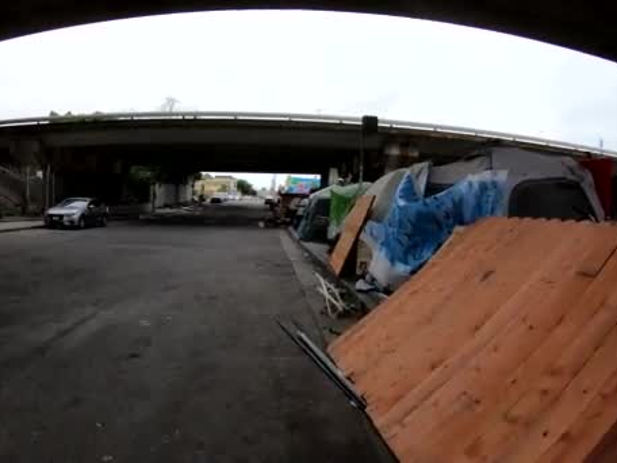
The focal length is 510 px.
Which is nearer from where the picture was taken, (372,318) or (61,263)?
(372,318)

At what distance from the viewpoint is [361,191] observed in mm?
14357

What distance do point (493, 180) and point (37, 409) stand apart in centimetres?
605

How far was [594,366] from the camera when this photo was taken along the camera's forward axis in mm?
2949

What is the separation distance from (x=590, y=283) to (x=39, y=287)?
863cm

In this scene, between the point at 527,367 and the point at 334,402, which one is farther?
the point at 334,402

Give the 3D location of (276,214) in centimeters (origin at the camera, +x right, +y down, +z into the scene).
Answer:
(-225, -120, 3638)

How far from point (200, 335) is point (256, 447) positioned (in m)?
3.06

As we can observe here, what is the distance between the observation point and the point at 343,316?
7625 millimetres

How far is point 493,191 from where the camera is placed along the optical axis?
23.2 ft

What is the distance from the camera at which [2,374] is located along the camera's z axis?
15.1 ft

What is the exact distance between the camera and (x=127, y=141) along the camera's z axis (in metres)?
33.7

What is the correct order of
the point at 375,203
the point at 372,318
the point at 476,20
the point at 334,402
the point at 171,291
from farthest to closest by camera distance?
the point at 476,20, the point at 375,203, the point at 171,291, the point at 372,318, the point at 334,402

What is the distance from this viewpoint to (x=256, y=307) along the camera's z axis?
802 centimetres

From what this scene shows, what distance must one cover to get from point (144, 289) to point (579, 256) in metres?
7.48

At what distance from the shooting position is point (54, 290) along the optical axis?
347 inches

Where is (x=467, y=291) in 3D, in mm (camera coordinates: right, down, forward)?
(1466, 555, 4762)

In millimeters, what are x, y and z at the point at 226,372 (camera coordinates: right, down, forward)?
(-789, 1363, 4947)

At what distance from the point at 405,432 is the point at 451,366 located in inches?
25.6

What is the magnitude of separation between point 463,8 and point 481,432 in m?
21.5

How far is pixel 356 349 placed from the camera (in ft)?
17.1

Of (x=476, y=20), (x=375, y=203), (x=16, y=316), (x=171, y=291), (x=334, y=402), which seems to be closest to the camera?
(x=334, y=402)

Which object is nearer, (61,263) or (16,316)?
(16,316)
